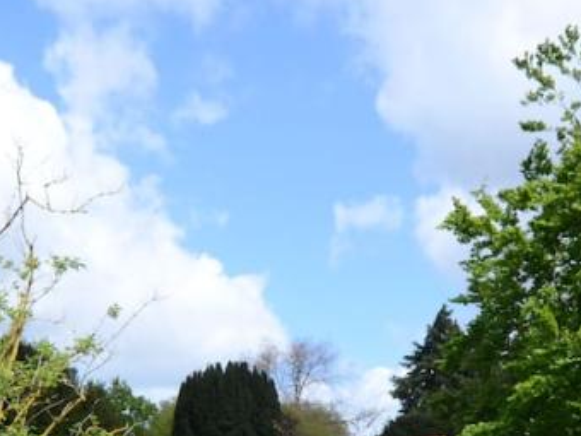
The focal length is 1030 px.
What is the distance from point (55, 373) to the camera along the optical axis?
1114cm

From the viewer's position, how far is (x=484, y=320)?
88.3 ft

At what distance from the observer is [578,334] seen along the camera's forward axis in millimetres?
22202

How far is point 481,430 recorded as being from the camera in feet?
80.3

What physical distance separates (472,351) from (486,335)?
0.76m

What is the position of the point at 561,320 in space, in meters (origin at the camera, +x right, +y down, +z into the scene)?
(6.39, 2.46, 24.61)

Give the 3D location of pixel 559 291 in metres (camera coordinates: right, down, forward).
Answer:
(6.45, 1.80, 25.07)

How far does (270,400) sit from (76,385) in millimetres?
51798

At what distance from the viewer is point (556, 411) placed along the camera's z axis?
76.0 feet

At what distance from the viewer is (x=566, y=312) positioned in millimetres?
24856

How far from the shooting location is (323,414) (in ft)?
230

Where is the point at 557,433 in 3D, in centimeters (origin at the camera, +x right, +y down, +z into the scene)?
(625, 506, 2407)

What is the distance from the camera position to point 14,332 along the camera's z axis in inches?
459

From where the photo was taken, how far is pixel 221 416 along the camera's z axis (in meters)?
59.8
